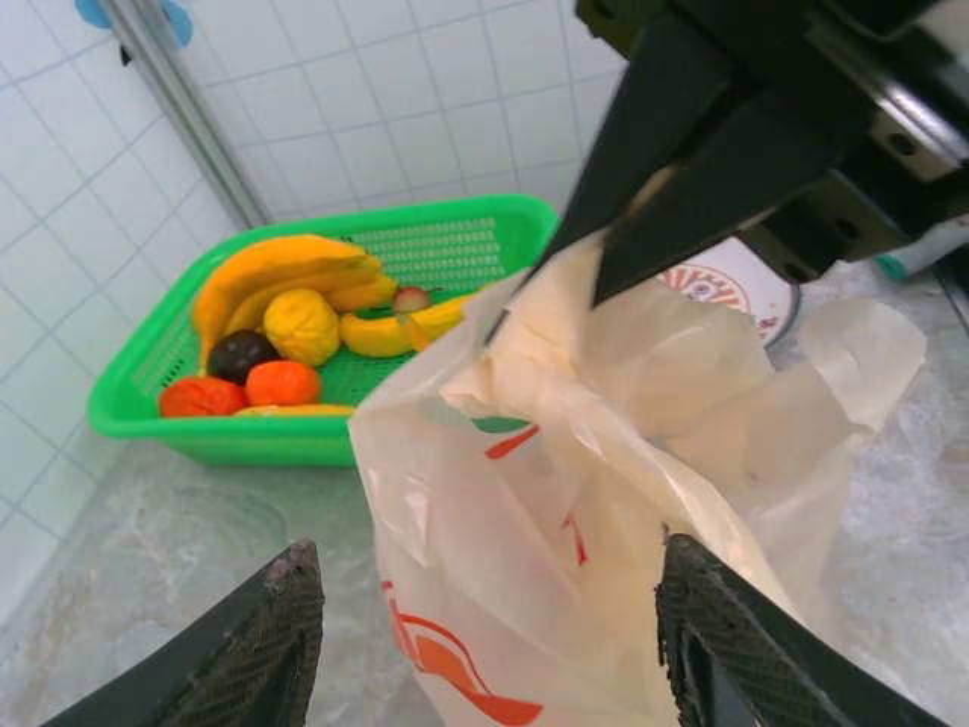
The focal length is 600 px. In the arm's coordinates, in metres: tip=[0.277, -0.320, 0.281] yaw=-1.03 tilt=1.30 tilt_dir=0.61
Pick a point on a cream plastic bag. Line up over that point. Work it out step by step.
Cream plastic bag: pixel (651, 408)
Spot straight below the gripper: below the image
Gap right in the image ≈ 0.037 m
Gap up in the image ≈ 0.070 m
Image right, in the arm's axes = (cos(yaw), sin(yaw)) = (cos(-1.03), sin(-1.03)) = (0.515, -0.857)
Image up, in the arm's axes = (-sin(yaw), cos(yaw)) = (0.857, 0.515)
Move = gap right · image right + gap up · image up = 0.037 · (0.515, -0.857) + 0.070 · (0.857, 0.515) = (0.079, 0.004) m
New position = tip + move = (0.277, -0.320) + (0.079, 0.004) = (0.356, -0.316) m
Distance to move = √(0.079² + 0.004²) = 0.079 m
Lined up before the move (within 0.02 m)? 0.079 ≥ 0.02, so no
